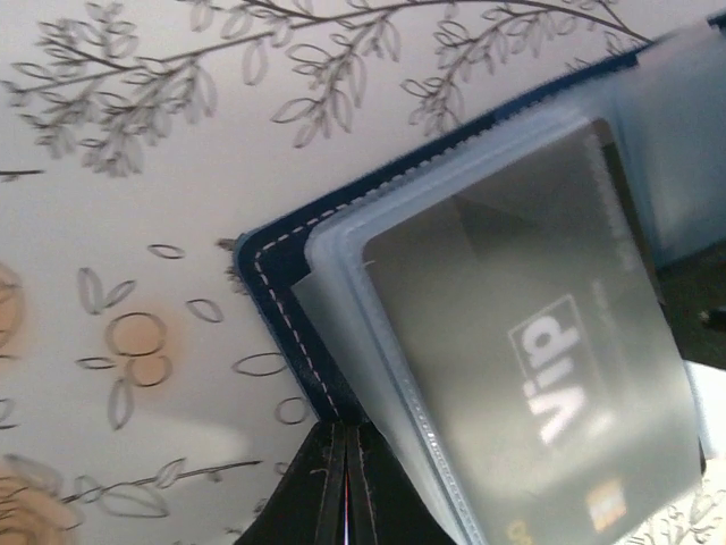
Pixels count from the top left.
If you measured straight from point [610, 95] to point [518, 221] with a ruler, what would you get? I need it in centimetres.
Roughly 3.4 cm
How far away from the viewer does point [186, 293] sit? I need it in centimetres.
Roughly 8.3 cm
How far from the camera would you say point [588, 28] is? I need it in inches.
Roughly 4.3 in
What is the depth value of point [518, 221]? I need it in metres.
Roughly 0.089 m
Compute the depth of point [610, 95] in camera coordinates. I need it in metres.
Roughly 0.098 m
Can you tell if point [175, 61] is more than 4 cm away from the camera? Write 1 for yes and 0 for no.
1
